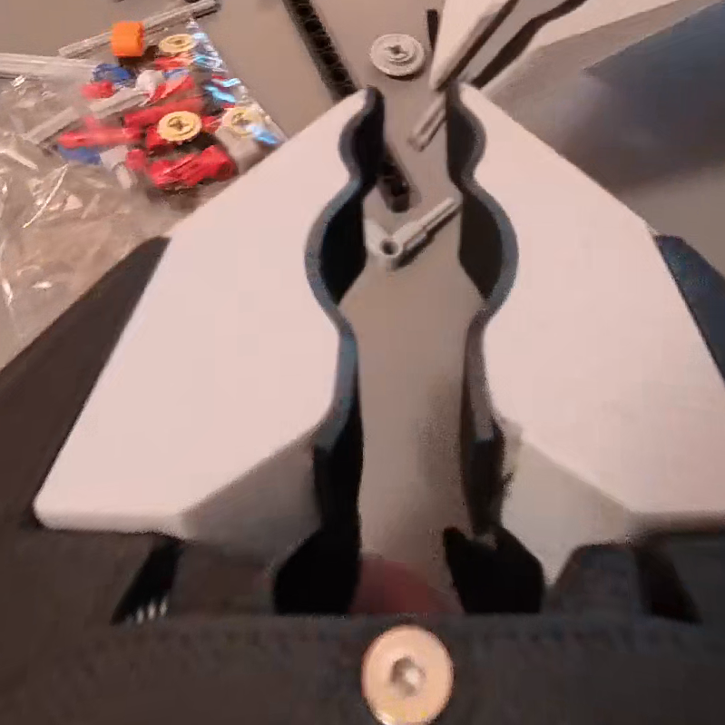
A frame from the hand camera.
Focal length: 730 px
<question>What is the distance between the small grey connector at (409, 233) and the long black beam at (324, 34), measured point to point?</question>
<answer>Roughly 3.2 inches.</answer>
<question>What's the distance to the small grey connector at (409, 233) from the camera position?</question>
<answer>The depth is 8.4 inches.</answer>
<question>When you look at this picture and think about how far things are from the camera, which would you say is nearer, point (234, 238) or the long black beam at (324, 34)?</question>
<answer>That would be point (234, 238).</answer>
